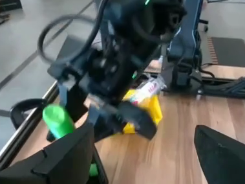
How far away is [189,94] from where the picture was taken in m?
0.626

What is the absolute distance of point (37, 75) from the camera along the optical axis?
7.578 feet

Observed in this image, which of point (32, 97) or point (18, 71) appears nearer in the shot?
point (32, 97)

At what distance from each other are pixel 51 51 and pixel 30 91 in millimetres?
848

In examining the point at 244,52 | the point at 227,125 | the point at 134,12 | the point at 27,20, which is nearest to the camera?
the point at 134,12

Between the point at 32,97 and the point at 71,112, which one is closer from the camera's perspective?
the point at 71,112

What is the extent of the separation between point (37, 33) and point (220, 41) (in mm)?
2648

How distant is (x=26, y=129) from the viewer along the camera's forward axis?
51.9 centimetres

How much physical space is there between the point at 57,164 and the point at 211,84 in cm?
64.0

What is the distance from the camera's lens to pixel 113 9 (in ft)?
0.775

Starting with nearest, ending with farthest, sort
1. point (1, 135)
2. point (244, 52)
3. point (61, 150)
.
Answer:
1. point (61, 150)
2. point (1, 135)
3. point (244, 52)

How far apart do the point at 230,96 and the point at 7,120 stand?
1759 millimetres

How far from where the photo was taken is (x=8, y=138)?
1.614 meters

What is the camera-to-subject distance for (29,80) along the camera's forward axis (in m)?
2.247

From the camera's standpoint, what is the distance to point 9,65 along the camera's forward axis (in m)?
2.514

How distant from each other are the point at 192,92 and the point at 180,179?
285mm

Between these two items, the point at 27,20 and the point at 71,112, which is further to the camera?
the point at 27,20

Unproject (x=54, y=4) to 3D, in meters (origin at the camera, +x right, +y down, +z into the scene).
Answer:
(-1.403, -1.791, 4.369)

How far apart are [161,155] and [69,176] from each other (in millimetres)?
420

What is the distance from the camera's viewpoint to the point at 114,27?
0.822 ft

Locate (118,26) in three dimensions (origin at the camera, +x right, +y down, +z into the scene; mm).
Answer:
(-4, -76, 248)

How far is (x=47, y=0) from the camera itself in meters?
4.585

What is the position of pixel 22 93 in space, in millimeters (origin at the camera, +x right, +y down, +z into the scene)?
(-981, 11, 2073)
